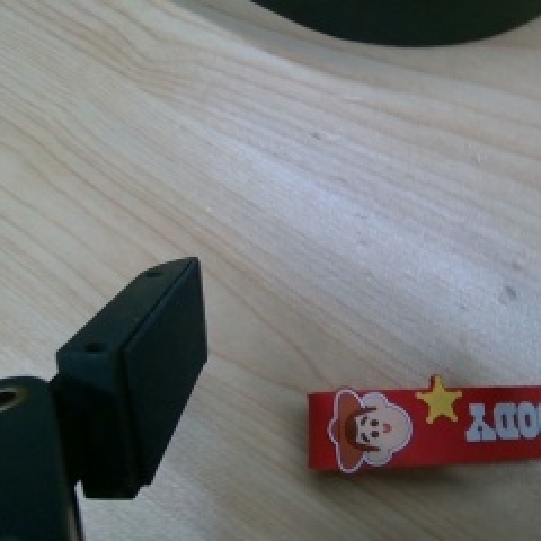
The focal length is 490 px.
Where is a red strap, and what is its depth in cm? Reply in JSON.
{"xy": [436, 424], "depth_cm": 10.4}
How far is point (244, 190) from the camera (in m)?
0.140
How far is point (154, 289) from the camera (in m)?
0.082
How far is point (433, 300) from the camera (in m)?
0.129
